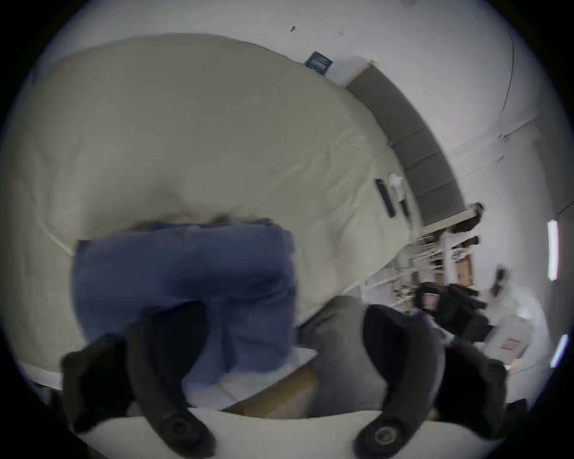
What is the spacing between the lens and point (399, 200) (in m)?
0.624

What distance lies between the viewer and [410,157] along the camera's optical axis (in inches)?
27.84

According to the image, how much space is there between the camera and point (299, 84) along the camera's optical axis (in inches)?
19.03

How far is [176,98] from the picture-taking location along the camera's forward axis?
0.653 feet

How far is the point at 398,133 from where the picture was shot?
72.9 centimetres

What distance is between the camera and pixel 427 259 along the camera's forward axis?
217.0cm

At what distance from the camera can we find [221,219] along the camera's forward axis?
199mm

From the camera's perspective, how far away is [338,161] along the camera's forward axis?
41.3 cm

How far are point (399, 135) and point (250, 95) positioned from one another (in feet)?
2.841

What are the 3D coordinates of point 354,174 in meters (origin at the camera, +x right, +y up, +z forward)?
(0.192, 0.158, 0.444)

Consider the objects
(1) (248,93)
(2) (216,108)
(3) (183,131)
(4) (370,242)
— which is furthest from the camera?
(4) (370,242)

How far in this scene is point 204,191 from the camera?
196 millimetres

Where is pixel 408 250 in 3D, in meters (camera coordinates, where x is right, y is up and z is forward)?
(1.596, -0.269, 1.872)

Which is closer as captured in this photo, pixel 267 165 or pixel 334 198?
pixel 267 165

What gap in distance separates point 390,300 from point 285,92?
1.700m

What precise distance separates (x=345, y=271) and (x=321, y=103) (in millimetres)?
582

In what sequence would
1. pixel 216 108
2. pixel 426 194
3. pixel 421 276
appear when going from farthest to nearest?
pixel 421 276, pixel 426 194, pixel 216 108

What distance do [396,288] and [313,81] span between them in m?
1.795

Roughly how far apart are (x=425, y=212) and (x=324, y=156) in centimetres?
71.4

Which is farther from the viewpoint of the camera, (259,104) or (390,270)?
(390,270)

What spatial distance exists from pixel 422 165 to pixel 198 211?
1.004m

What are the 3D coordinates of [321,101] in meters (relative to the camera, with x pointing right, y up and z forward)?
(0.131, 0.491, 0.518)
